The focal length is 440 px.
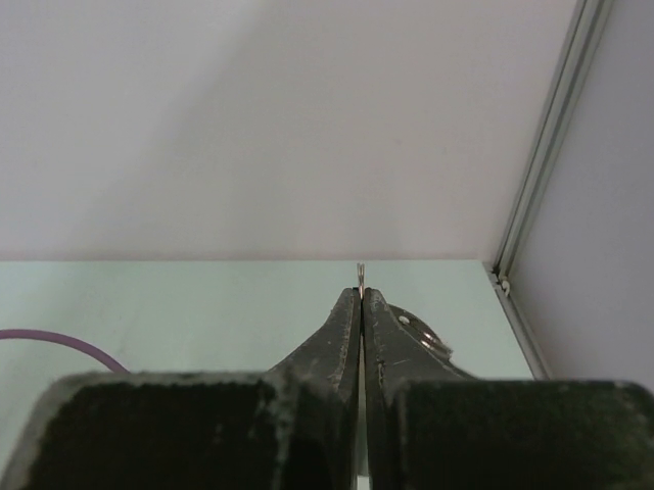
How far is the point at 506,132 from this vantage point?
65.9 centimetres

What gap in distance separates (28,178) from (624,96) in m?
0.833

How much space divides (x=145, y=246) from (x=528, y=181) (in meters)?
0.652

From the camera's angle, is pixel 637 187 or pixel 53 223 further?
pixel 53 223

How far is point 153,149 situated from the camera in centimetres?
66.9

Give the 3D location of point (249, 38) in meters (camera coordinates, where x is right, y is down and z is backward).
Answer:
(-0.098, -0.266, -0.575)

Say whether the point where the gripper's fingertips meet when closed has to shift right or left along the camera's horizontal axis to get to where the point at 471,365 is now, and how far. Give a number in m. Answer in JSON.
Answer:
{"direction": "right", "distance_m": 0.196}

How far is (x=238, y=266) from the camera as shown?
778 mm

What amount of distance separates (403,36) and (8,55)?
50.4 centimetres

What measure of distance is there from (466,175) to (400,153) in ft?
0.395

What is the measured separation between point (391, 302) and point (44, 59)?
0.586 meters

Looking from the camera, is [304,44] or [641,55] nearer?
[641,55]

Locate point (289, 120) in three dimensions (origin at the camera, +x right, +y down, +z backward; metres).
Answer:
(-0.053, -0.180, -0.645)

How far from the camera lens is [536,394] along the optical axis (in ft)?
0.105

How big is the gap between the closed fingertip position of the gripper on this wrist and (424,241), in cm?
65.6

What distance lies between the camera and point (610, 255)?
0.521 meters

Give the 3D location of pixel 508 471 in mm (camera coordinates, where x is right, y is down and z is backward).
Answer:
(12, 16, -29)

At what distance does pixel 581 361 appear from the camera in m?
0.572

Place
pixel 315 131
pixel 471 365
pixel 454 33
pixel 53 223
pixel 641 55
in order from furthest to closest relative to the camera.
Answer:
1. pixel 53 223
2. pixel 315 131
3. pixel 471 365
4. pixel 454 33
5. pixel 641 55

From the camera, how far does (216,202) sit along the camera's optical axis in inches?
28.57

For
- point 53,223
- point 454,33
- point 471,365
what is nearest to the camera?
point 454,33

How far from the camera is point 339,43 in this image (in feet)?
1.902

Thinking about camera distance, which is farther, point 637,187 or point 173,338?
point 173,338

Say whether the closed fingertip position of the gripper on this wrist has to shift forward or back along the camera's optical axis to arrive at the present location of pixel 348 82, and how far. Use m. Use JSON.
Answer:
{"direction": "forward", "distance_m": 0.463}

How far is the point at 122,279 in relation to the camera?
0.749 m

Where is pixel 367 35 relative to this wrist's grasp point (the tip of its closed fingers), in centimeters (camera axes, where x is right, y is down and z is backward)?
(4.1, -29.3, -42.3)
